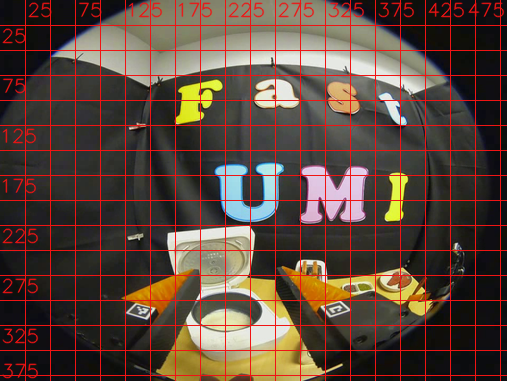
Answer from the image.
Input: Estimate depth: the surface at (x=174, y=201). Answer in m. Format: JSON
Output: {"estimate_m": 0.82}
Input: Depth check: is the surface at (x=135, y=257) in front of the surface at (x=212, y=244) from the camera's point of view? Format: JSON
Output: {"estimate": false}
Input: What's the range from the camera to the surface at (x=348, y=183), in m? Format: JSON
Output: {"estimate_m": 0.75}
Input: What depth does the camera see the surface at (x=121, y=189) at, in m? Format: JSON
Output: {"estimate_m": 0.71}
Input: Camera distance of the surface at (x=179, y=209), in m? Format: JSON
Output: {"estimate_m": 0.82}
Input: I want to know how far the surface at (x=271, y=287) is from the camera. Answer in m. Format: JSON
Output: {"estimate_m": 0.66}
